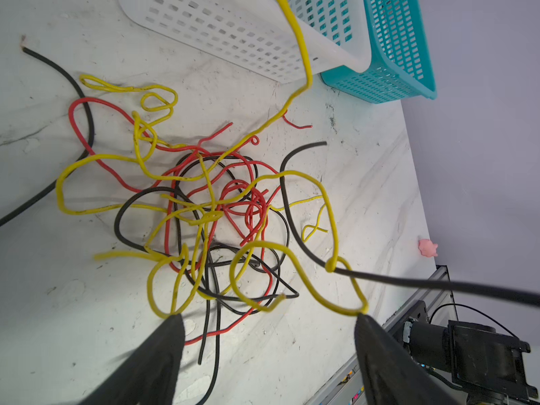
### If the wrist turned the camera toward the teal basket @ (398, 76), would it be turning left or right?
right

### Taking min over x of the image's centre point and the teal basket @ (398, 76), which would be picked, the centre or the object?
the centre

